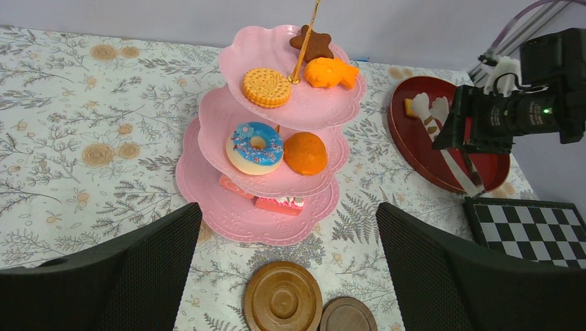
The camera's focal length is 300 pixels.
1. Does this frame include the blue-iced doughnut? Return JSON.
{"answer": true}
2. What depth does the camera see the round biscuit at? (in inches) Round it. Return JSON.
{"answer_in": 11}
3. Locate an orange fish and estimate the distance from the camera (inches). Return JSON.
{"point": [332, 72], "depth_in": 12}
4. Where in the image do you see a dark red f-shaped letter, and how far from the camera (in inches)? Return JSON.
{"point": null, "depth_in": null}
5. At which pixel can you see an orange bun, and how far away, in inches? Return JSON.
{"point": [305, 152], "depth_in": 15}
